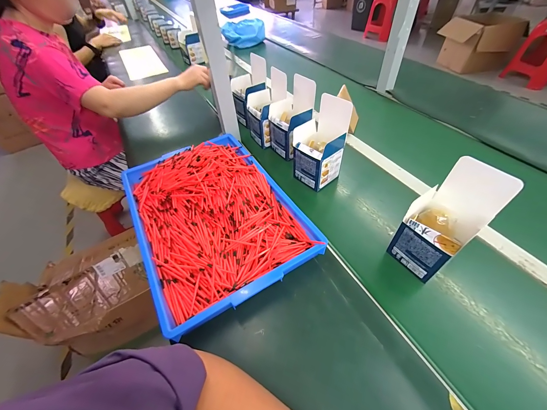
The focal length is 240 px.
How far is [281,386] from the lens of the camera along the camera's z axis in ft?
1.108

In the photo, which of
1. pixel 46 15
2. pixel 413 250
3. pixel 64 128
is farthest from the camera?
pixel 64 128

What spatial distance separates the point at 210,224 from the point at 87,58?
1.750 m

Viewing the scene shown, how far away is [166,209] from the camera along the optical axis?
1.662ft

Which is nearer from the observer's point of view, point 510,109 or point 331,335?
point 331,335

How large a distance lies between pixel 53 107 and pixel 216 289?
2.999ft

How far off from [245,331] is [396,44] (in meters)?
0.896

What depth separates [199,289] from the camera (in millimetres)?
393

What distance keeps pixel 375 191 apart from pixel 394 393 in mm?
819

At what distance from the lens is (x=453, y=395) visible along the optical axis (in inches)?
12.20

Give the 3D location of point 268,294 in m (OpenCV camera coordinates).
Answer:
(-0.009, 0.152, 0.407)

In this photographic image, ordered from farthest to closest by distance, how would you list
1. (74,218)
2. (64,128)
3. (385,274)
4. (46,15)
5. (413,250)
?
(74,218) → (64,128) → (46,15) → (385,274) → (413,250)

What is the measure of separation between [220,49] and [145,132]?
19.50 inches

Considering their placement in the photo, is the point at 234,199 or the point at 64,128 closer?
the point at 234,199

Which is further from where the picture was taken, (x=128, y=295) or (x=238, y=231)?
(x=128, y=295)

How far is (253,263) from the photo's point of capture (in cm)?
42.7

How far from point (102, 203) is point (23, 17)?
672 mm

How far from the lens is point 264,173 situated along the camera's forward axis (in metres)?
0.541

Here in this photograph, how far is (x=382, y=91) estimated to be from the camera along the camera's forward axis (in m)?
0.857

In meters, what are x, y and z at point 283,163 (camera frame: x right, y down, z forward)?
(0.028, -0.116, 0.665)

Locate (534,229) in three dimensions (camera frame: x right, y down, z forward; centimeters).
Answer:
(83.3, 7.8, 76.6)

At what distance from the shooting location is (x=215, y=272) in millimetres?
407

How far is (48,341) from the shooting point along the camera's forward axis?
74.1 cm
